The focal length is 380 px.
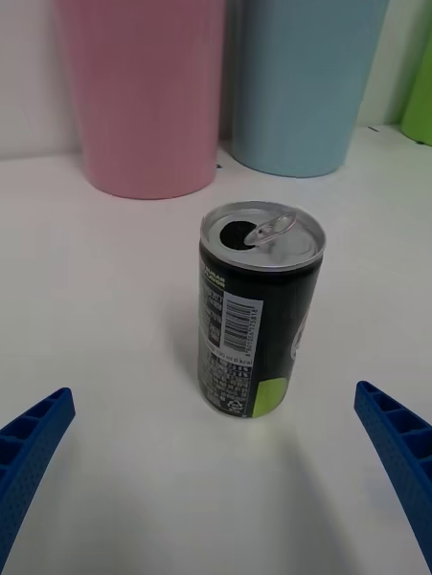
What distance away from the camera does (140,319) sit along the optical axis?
0.847ft

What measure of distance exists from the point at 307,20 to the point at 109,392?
370mm

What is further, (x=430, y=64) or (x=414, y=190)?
(x=430, y=64)

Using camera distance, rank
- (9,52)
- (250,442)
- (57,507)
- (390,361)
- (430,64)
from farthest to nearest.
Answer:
(430,64)
(9,52)
(390,361)
(250,442)
(57,507)

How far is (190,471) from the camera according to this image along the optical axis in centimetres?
18.1

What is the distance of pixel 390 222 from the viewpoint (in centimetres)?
37.2

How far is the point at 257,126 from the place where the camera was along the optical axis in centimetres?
43.3

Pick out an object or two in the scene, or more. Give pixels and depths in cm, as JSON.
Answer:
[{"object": "can", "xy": [261, 307], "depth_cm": 14.9}]

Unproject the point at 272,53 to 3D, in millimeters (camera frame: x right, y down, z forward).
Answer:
(57, -238, 379)

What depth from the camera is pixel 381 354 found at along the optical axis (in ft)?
0.781

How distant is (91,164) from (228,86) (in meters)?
0.218

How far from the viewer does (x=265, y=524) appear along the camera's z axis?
16.4cm

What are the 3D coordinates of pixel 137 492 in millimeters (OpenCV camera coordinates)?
(-36, 95, 173)

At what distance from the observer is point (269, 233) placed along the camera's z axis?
158 mm

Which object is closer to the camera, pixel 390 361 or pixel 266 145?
pixel 390 361

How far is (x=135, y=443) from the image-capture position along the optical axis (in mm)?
191

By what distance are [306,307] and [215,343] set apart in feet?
0.147

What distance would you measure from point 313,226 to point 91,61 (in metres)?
0.269
